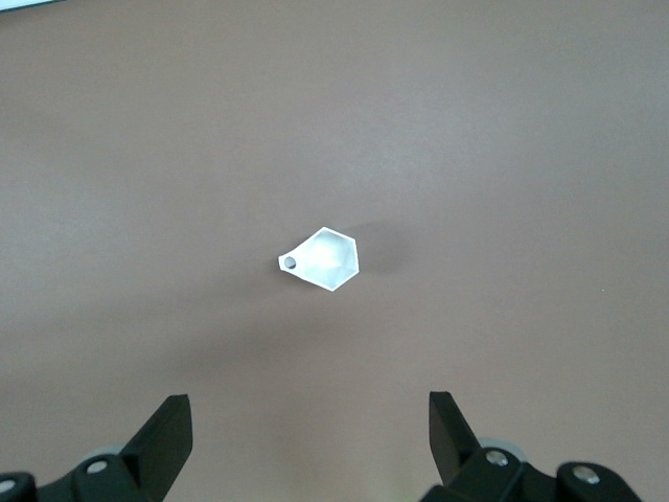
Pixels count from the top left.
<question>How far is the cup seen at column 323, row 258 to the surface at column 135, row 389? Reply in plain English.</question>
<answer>A string stretched from the cup seen at column 323, row 258 to the surface at column 135, row 389 would measure 0.390 m.</answer>
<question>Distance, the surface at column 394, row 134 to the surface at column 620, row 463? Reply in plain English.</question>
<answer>Taking depth into account, the surface at column 394, row 134 and the surface at column 620, row 463 are 0.661 m apart.</answer>
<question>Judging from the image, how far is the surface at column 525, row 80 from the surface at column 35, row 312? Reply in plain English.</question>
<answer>As the crow flies, the surface at column 525, row 80 to the surface at column 35, row 312 is 0.858 m.</answer>
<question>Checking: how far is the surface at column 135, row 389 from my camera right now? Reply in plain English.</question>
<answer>The estimated depth of the surface at column 135, row 389 from the camera is 0.675 m.</answer>
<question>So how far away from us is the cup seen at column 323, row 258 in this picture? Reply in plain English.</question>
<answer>The distance between the lens and the cup seen at column 323, row 258 is 0.627 m.</answer>
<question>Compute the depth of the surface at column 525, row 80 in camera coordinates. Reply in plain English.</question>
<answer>Seen from the camera, the surface at column 525, row 80 lies at a depth of 0.596 m.</answer>
